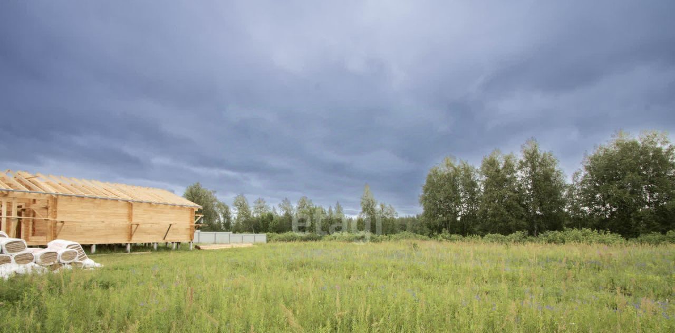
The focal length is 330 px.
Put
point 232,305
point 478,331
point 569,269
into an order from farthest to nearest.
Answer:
point 569,269 → point 232,305 → point 478,331

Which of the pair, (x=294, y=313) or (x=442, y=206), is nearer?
(x=294, y=313)

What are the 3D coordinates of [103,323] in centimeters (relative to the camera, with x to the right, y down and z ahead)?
(-318, 214, 448)

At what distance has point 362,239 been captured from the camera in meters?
28.7

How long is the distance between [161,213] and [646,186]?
4145cm

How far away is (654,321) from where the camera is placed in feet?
15.4

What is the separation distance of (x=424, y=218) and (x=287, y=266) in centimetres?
3649

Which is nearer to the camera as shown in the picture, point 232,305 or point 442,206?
point 232,305

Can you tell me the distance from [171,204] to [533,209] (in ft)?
117

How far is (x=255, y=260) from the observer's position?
1273 cm

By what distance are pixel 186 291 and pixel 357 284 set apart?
333cm

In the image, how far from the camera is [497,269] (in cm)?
930

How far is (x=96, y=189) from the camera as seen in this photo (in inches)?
800

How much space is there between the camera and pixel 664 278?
816cm

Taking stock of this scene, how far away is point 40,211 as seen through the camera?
18.5m

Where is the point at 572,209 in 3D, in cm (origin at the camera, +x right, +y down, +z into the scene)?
(2477, 450, 3469)

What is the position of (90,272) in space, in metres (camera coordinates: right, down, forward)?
(-6.50, 2.79, 8.65)

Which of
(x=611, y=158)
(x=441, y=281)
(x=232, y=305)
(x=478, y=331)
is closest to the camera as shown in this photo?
(x=478, y=331)

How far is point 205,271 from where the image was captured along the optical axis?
888 cm

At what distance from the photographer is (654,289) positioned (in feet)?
24.2

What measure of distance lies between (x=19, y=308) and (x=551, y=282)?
10566 millimetres

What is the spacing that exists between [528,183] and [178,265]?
37.0m

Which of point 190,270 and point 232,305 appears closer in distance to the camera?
point 232,305
